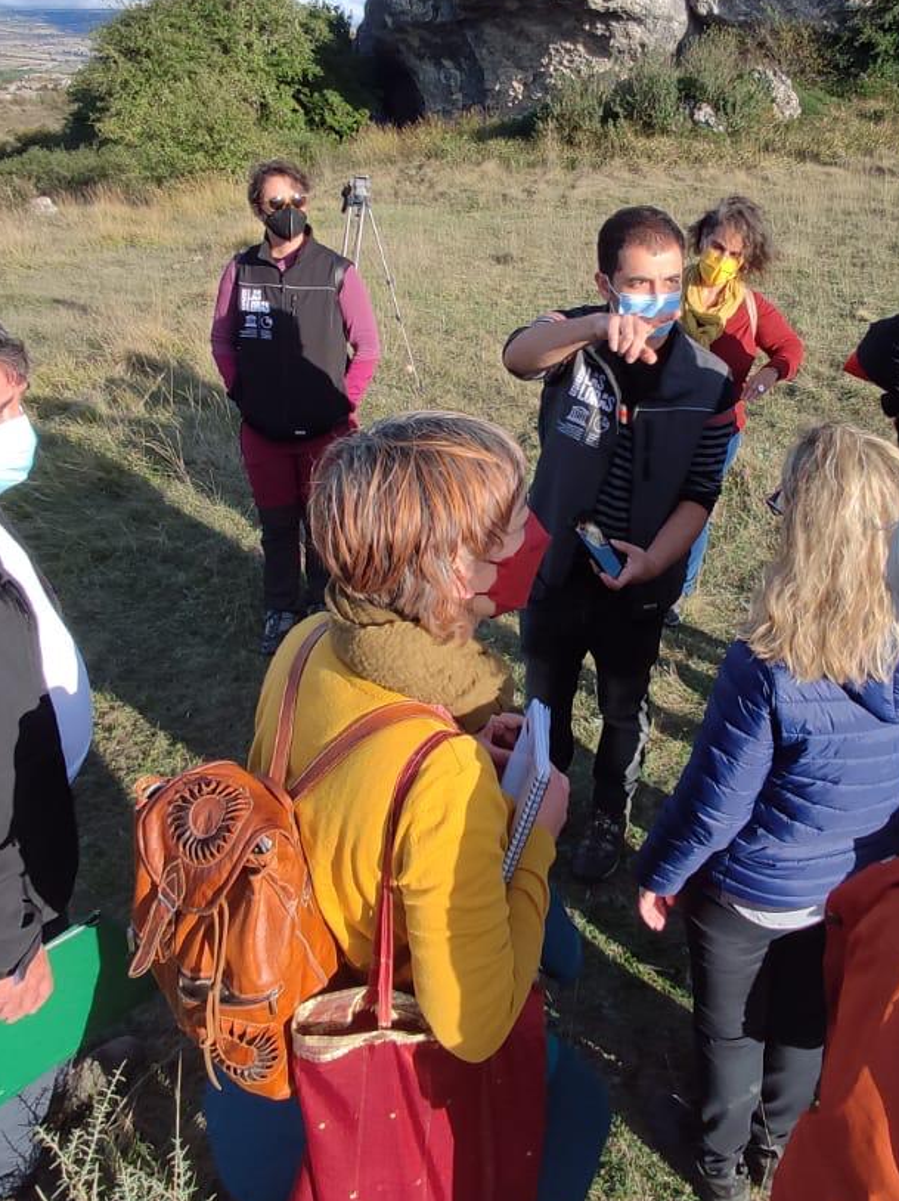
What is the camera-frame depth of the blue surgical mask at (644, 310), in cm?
269.1
